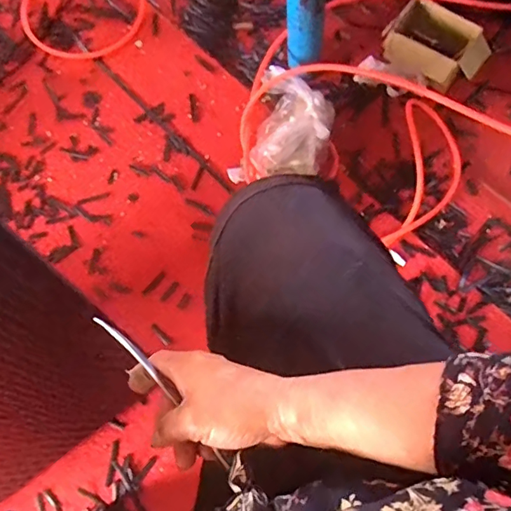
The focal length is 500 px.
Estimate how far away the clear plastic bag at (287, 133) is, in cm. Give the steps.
Edge pixels: (293, 76), (293, 174)
True span ≈ 16.0 cm
Apparent span = 174 − 76 = 98 px
Depth = focal length × true span ÷ apparent span = 500 × 16.0 ÷ 98 = 81.6 cm
